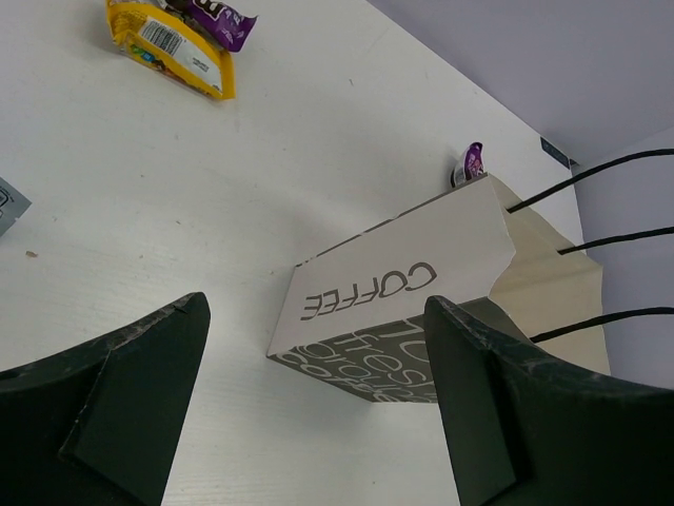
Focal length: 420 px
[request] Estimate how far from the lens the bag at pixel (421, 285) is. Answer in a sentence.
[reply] The scene depth at the bag at pixel (421, 285) is 0.241 meters.
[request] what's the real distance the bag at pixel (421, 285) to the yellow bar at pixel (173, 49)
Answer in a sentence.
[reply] The distance from the bag at pixel (421, 285) to the yellow bar at pixel (173, 49) is 0.299 meters.
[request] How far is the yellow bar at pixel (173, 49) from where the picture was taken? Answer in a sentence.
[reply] The depth of the yellow bar at pixel (173, 49) is 0.359 meters.
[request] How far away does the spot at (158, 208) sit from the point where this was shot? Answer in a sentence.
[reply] Relative to the camera, the spot at (158, 208) sits at a depth of 0.344 meters.
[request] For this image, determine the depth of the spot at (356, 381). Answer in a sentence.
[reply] The distance from the camera to the spot at (356, 381) is 0.357 meters.
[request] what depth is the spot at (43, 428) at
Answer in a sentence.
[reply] Measured from the camera, the spot at (43, 428) is 0.067 meters away.
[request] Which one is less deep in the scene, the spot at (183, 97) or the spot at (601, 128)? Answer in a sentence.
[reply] Looking at the spot at (183, 97) and the spot at (601, 128), the camera sits closer to the spot at (183, 97).
